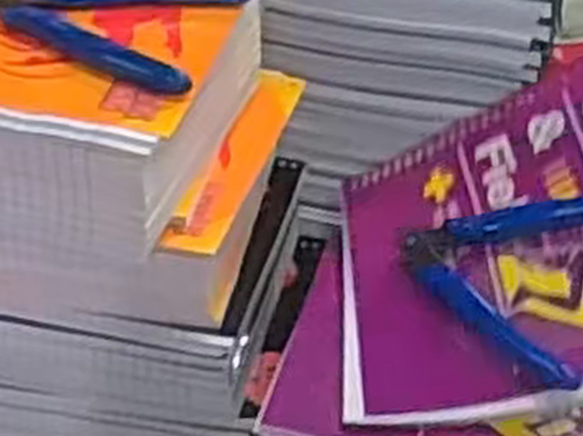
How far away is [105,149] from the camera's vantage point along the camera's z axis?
1.396 feet

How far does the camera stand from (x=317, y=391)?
0.49m

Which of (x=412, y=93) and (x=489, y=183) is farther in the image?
(x=412, y=93)

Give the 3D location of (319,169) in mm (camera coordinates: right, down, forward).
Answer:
(15, -26, 609)

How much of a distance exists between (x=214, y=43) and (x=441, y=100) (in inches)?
5.99

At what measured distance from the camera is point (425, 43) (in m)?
0.57

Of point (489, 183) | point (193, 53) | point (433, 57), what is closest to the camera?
point (193, 53)

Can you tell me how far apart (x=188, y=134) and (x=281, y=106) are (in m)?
0.10

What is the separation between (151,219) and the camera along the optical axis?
439 millimetres

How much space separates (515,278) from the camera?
495 mm

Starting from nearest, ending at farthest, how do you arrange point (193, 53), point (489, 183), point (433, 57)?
1. point (193, 53)
2. point (489, 183)
3. point (433, 57)

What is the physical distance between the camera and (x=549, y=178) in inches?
19.94

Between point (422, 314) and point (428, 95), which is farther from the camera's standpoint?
point (428, 95)

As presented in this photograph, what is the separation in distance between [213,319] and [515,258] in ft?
0.45

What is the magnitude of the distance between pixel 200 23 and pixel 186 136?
65mm

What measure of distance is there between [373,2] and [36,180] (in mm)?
212

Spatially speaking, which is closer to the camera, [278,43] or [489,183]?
[489,183]

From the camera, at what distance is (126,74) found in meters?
0.46

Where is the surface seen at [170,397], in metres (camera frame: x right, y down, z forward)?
(-0.056, 0.083, 0.526)

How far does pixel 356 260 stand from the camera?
0.54 meters

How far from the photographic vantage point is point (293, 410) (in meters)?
0.48

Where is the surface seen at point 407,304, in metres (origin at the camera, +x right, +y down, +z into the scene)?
(0.053, 0.039, 0.511)

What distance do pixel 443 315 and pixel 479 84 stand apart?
138 mm
